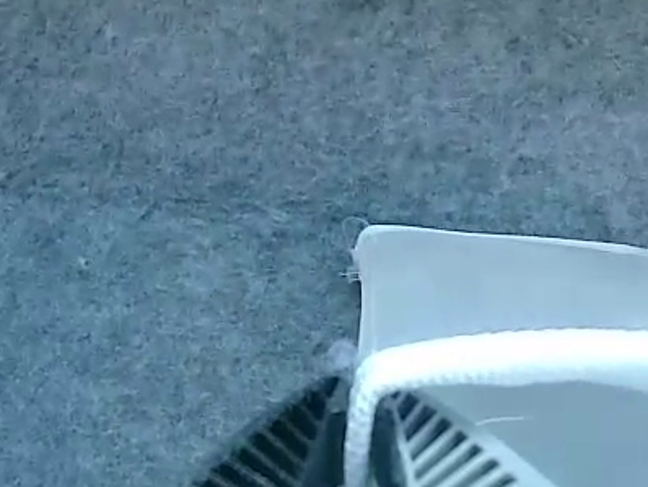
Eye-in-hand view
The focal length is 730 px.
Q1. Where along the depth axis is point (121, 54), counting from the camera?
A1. 340 millimeters

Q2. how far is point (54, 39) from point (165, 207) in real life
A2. 96 millimeters

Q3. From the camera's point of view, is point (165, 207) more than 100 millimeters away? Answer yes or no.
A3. yes

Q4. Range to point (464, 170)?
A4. 310 millimeters

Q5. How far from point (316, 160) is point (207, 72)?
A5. 64 millimeters

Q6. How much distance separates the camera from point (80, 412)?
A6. 301 millimeters

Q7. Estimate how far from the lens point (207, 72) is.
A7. 334 millimeters

